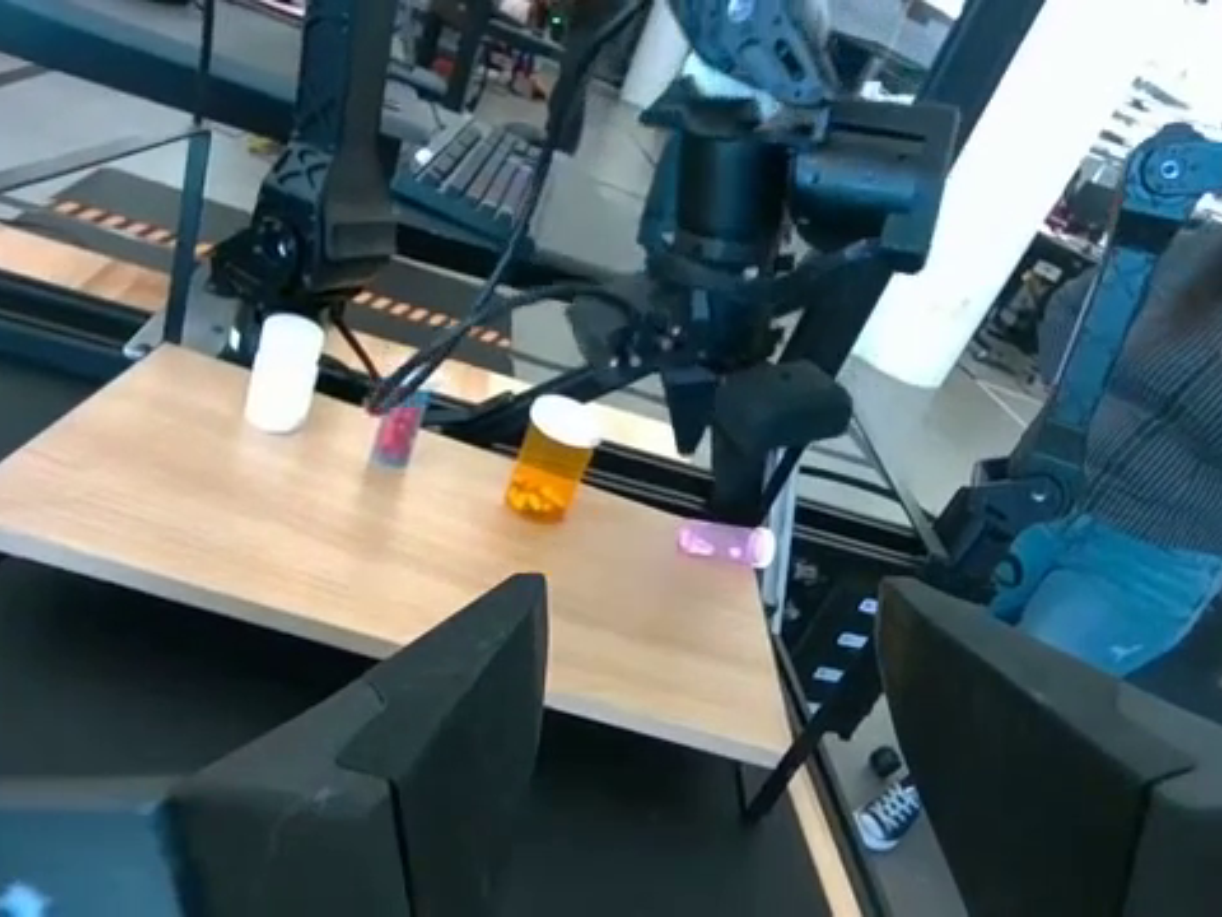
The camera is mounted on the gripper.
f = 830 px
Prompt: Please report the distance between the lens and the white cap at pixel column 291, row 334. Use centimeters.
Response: roughly 45.2 centimeters

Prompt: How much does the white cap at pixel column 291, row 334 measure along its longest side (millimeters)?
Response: roughly 63 millimeters

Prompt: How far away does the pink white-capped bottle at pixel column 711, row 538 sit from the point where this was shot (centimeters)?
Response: roughly 53.6 centimeters

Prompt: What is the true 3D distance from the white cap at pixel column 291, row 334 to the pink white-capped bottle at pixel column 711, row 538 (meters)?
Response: roughly 0.279 meters

